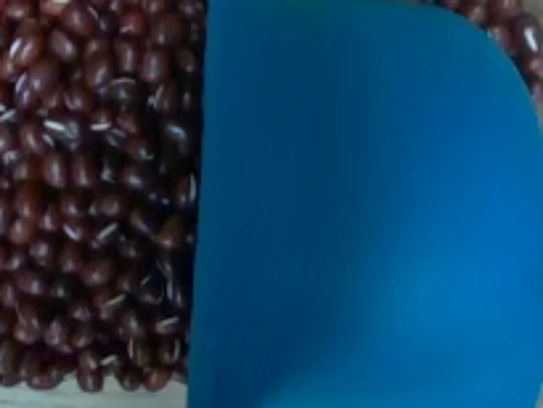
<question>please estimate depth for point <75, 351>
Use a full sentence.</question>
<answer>In camera coordinates, point <75, 351> has a depth of 17.8cm.</answer>
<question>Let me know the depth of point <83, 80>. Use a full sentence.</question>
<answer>The camera is separated from point <83, 80> by 16.3cm.</answer>
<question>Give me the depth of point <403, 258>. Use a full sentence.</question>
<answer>The camera is separated from point <403, 258> by 11.9cm.</answer>
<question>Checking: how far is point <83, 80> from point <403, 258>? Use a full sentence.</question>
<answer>As the crow flies, point <83, 80> to point <403, 258> is 7.7cm.</answer>
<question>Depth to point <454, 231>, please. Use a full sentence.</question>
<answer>Point <454, 231> lies at roughly 12.0cm from the camera.</answer>
